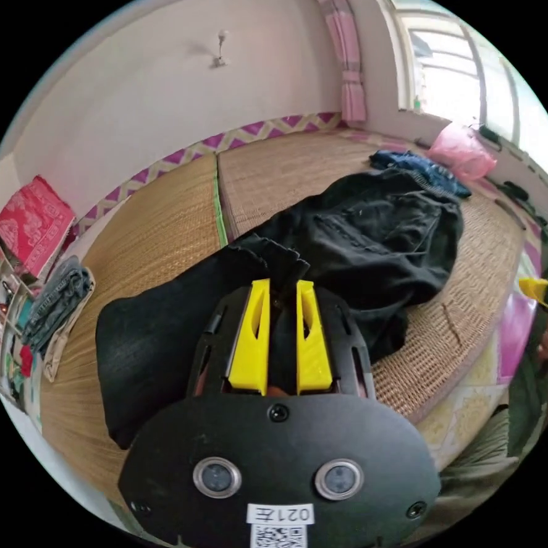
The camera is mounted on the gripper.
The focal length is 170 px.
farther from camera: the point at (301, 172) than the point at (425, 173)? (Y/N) Y
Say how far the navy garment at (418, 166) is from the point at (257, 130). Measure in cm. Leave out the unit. 165.6
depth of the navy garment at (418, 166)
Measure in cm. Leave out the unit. 40.2
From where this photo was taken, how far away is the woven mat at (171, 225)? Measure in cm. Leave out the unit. 49.5
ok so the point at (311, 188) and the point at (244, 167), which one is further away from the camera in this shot point at (244, 167)
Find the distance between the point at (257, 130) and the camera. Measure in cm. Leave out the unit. 143.7
